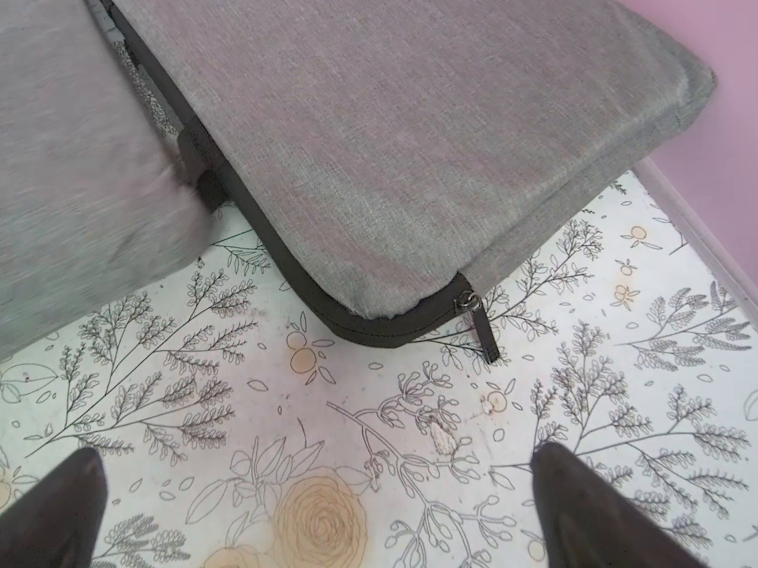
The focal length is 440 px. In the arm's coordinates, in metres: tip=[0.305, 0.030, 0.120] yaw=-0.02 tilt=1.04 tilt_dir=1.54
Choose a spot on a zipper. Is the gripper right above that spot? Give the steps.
Zipper: at (468, 303)
Going straight down, the gripper lands at: (314, 506)
Error right in the image ≈ 0.074 m
Error up in the image ≈ 0.080 m
Image right, in the arm's axes = (cos(yaw), sin(yaw)) = (cos(-0.02), sin(-0.02)) = (1.000, -0.020)
Image up, in the arm's axes = (-sin(yaw), cos(yaw)) = (0.020, 1.000)
Move = error right · image right + error up · image up = 0.074 · (1.000, -0.020) + 0.080 · (0.020, 1.000) = (0.076, 0.079) m
Target = tip + move = (0.305, 0.030) + (0.076, 0.079) = (0.381, 0.109) m
Distance to move = √(0.076² + 0.079²) = 0.110 m
Lined up (within 0.02 m)? 0.110 ≥ 0.02, so no
